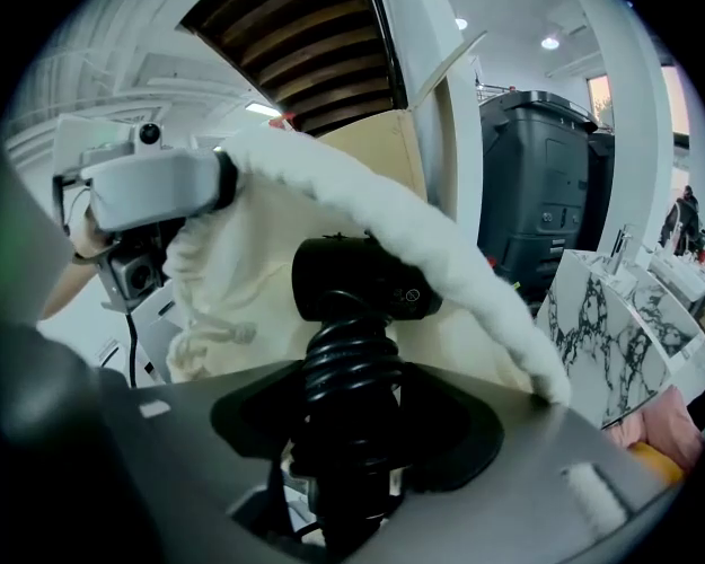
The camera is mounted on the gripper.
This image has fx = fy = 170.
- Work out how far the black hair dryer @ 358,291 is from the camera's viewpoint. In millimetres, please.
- It's about 104 mm away.
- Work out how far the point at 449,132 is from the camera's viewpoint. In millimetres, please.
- It's about 431 mm away.
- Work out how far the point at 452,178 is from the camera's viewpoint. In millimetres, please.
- It's about 511 mm away.
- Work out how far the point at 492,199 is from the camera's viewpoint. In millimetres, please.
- It's about 563 mm away.
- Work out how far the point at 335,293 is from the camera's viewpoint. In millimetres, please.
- It's about 100 mm away.
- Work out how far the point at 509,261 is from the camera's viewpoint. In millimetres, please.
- It's about 580 mm away.
